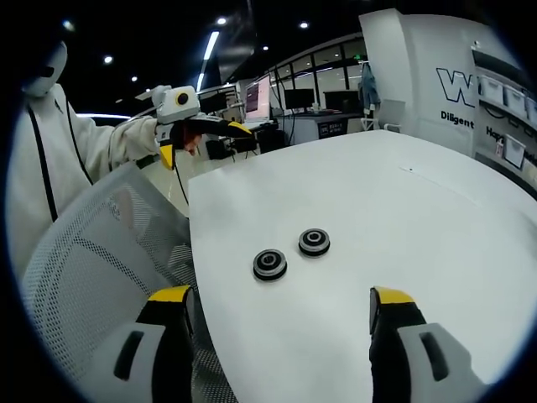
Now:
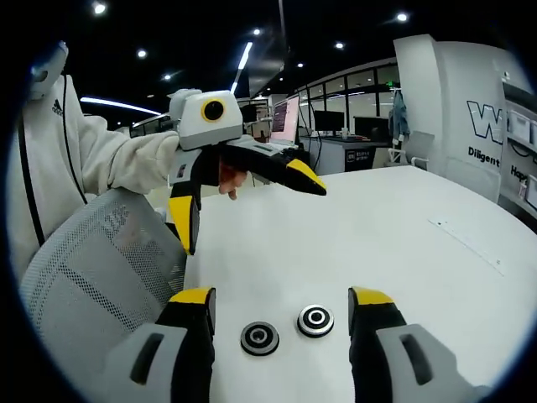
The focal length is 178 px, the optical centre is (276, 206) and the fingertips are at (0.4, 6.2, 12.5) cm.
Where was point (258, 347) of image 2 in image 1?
[270, 269]
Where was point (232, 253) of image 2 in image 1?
[228, 207]
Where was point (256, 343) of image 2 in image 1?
[267, 266]
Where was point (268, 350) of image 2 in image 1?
[278, 271]
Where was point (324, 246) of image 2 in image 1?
[308, 193]
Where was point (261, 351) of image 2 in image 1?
[273, 273]
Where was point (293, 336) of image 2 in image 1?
[297, 256]
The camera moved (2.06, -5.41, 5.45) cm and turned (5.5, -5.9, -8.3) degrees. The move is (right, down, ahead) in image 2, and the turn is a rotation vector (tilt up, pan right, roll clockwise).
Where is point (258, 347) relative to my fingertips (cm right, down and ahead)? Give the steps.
Same point in image 1: (270, 269)
Lens distortion: too large to triangulate
Estimated depth ≈ 14.3 cm
Right of the camera ≈ -1.8 cm
Down from the camera ≈ 14.8 cm
From the fingertips = (right, down, depth) - fingertips = (-1.8, 14.8, 14.3) - (0.4, 6.2, 12.5) = (-2.2, 8.6, 1.8) cm
Would closing now pinch that exact spot? no
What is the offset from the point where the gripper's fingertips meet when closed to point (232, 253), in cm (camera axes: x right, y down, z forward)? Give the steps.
Same point in image 1: (228, 207)
Lens distortion: too large to triangulate
Estimated depth ≈ 32.2 cm
Right of the camera ≈ -8.2 cm
Down from the camera ≈ 8.9 cm
From the fingertips = (right, down, depth) - fingertips = (-8.2, 8.9, 32.2) - (0.4, 6.2, 12.5) = (-8.6, 2.7, 19.7) cm
Would closing now pinch that exact spot? no
